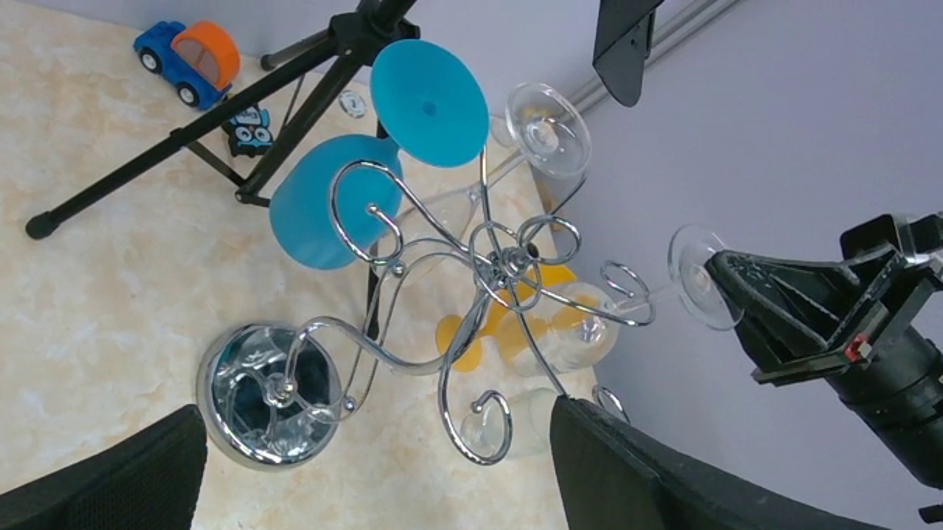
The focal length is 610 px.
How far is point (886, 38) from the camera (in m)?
0.669
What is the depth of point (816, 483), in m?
0.750
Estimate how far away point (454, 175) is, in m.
0.869
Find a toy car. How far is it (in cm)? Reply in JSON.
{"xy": [189, 55], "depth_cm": 61.1}
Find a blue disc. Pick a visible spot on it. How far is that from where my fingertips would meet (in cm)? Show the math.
Where the fingertips would meet: pixel (386, 414), depth ≈ 14.9 cm
Blue disc: pixel (427, 97), depth ≈ 33.0 cm
Ahead = object depth - fingertip depth = 33.0 - 14.9 = 18.1 cm
Right of the fingertips ≈ 2.2 cm
Down from the fingertips ≈ -15.0 cm
Straight-line distance = sqrt(ahead^2 + right^2 + down^2) = sqrt(18.1^2 + 2.2^2 + (-15.0)^2) = 23.6 cm
